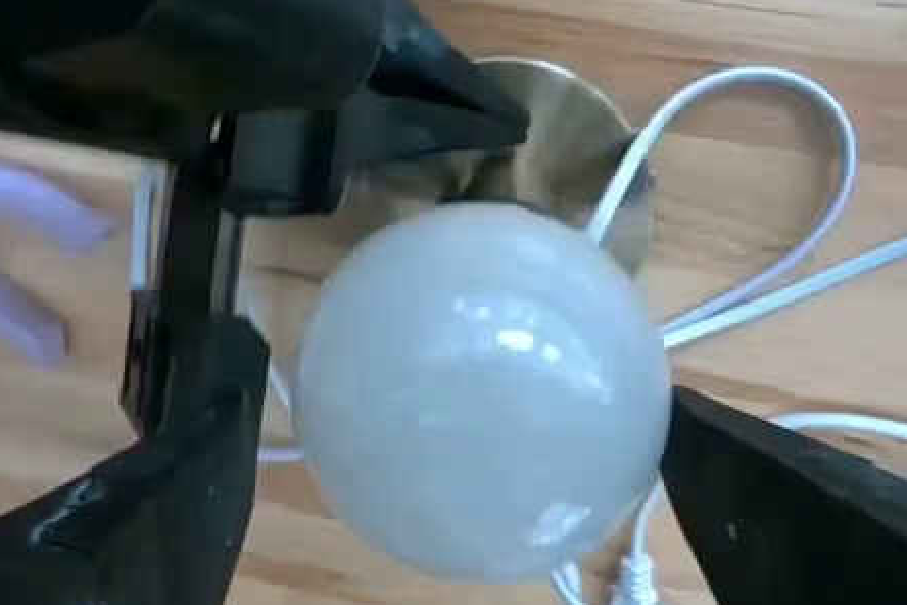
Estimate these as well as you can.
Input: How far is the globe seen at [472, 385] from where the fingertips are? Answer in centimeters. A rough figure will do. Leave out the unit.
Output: 2
